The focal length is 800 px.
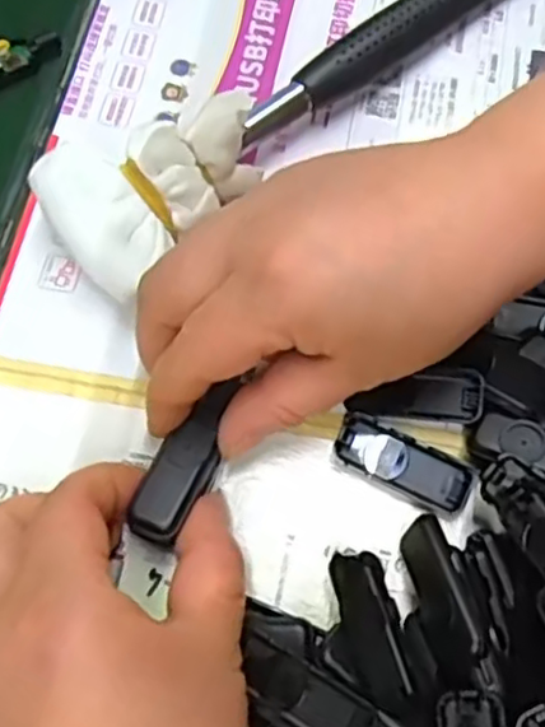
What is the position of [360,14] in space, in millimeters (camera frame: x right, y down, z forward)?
(38, -152, 336)

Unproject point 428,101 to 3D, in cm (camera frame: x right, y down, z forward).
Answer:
(6.4, -10.7, 31.7)

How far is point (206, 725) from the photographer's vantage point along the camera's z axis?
0.20 metres

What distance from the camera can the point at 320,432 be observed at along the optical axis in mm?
276

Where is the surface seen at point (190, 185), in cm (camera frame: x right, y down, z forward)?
(-2.9, -6.3, 28.1)

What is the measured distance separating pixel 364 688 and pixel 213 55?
24.8cm

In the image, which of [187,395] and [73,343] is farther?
[73,343]

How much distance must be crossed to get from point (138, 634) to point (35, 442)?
10.0 cm

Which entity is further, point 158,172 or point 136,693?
point 158,172

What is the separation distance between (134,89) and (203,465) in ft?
0.54

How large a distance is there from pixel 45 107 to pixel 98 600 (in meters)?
0.23

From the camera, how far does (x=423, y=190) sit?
22.2cm

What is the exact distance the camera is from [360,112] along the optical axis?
0.32 meters

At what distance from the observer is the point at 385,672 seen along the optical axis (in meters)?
0.24

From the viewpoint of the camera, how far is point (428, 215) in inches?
8.54

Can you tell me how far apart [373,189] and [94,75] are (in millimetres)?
165

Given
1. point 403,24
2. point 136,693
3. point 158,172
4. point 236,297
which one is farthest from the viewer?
point 403,24

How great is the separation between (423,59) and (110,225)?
154mm

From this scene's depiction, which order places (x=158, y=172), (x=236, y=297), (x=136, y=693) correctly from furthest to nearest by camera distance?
(x=158, y=172), (x=236, y=297), (x=136, y=693)

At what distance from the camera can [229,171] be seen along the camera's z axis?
0.937 feet

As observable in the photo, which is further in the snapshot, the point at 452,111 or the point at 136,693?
the point at 452,111

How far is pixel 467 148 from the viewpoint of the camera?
0.23 metres

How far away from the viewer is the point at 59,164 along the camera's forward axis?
274 millimetres
